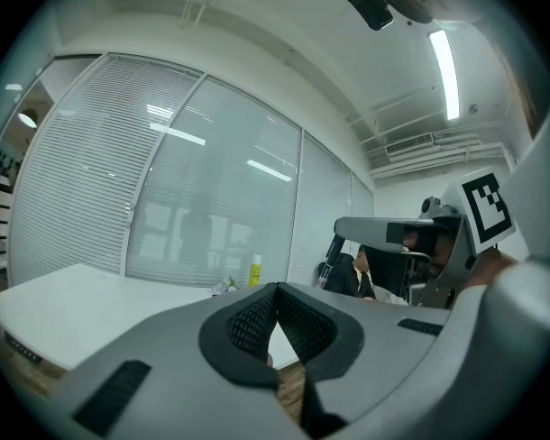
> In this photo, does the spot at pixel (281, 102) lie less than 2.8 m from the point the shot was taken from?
Yes
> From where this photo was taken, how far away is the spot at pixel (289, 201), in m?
Measured from the camera, the spot at pixel (289, 201) is 1.14 m away.
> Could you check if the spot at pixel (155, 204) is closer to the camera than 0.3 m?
No
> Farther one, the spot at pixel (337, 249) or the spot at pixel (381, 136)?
Comparing the spot at pixel (337, 249) with the spot at pixel (381, 136), the object at greater depth is the spot at pixel (381, 136).
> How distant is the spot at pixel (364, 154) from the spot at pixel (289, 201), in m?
The distance of the spot at pixel (289, 201) from the spot at pixel (364, 154) is about 2.63 m.
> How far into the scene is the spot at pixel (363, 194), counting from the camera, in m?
The depth at the spot at pixel (363, 194) is 2.18 m.
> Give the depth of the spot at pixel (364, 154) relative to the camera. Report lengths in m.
The depth of the spot at pixel (364, 154) is 2.51 m.
